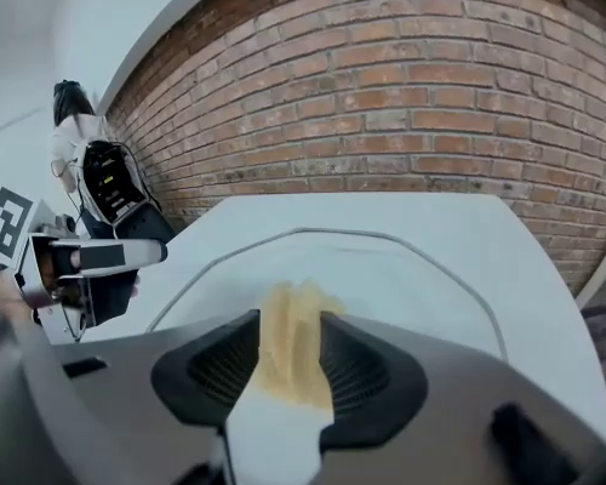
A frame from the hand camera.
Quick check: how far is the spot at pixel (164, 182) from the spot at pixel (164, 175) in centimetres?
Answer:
Around 6.1 centimetres.
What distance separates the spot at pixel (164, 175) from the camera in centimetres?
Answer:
Around 87.9 centimetres.
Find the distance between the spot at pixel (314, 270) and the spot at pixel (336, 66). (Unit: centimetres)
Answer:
Around 51.0 centimetres.
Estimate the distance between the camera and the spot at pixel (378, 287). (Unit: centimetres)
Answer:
Around 24.1 centimetres.
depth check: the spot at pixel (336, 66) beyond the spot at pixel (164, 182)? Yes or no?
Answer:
No.
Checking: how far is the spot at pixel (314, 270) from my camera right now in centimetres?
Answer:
Around 28.7 centimetres.
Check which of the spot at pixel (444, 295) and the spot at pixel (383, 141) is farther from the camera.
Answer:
The spot at pixel (383, 141).
